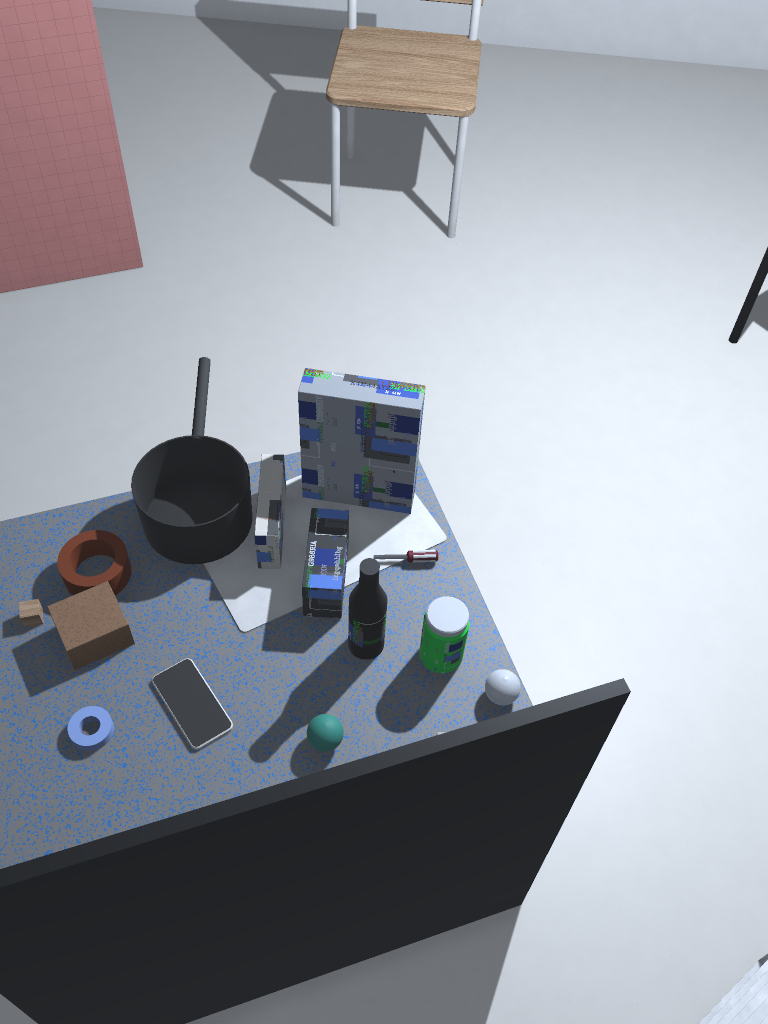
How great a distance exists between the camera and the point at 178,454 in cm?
179.6

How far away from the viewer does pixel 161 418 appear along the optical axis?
275.5 cm

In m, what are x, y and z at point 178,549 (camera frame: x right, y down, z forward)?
(-0.350, 0.064, 1.710)

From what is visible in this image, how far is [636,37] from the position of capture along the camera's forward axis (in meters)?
3.92

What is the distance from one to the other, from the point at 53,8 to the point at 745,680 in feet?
7.59

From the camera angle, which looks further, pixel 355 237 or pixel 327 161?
pixel 327 161

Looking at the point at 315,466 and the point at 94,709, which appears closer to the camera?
the point at 94,709

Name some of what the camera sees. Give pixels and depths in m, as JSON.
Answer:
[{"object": "cube", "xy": [31, 613], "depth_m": 1.643}, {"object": "box", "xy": [270, 511], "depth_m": 1.696}]

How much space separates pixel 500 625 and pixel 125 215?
1646mm

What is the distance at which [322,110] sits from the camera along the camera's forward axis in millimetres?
3681

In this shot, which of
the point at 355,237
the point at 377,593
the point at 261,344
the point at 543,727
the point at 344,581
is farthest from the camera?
the point at 355,237

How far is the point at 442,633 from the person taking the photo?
5.044 ft

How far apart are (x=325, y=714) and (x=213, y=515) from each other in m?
0.46

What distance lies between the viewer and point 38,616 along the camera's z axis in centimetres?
164.7

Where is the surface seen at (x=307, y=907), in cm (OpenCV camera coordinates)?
(-11.7, 60.5, 153.6)

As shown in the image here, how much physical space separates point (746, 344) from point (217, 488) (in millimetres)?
1881

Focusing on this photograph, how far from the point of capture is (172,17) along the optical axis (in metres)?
4.04

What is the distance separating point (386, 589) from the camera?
1732 mm
